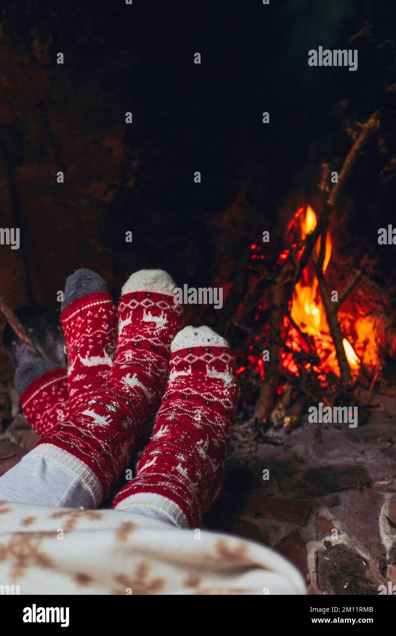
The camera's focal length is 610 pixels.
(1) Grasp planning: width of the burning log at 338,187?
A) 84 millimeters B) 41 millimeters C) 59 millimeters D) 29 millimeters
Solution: B) 41 millimeters
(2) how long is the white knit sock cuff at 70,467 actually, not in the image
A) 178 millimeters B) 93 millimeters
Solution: B) 93 millimeters
